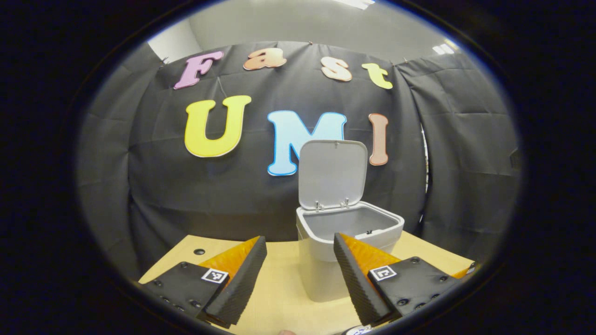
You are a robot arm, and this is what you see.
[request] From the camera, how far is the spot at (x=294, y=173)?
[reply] Roughly 26.1 in.
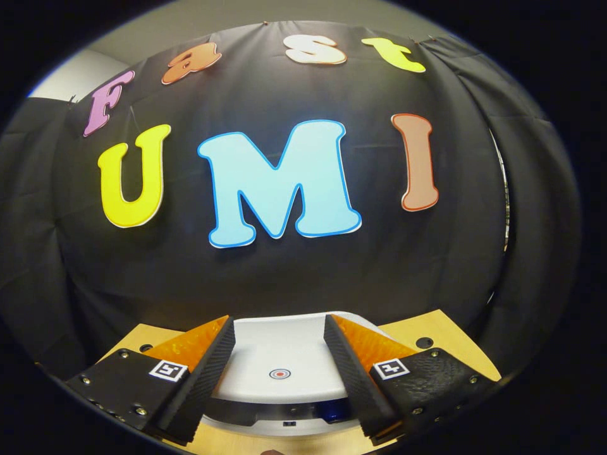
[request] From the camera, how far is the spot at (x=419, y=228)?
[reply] Roughly 19.2 in.
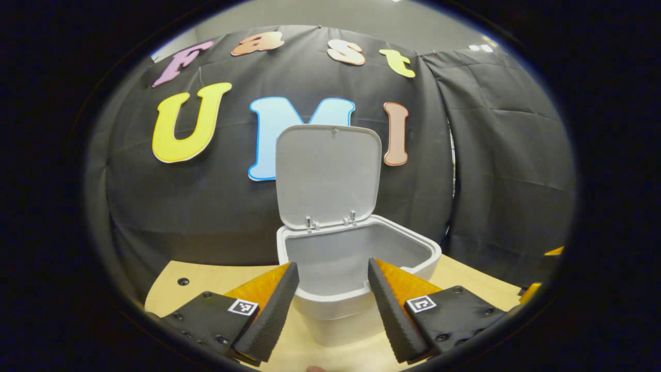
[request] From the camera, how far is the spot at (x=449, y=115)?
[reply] Roughly 23.6 in.
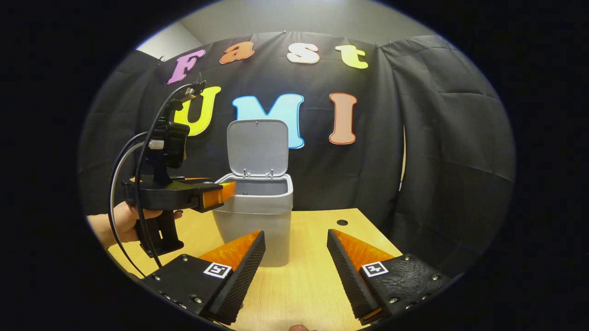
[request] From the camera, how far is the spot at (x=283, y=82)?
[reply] Roughly 22.9 in.
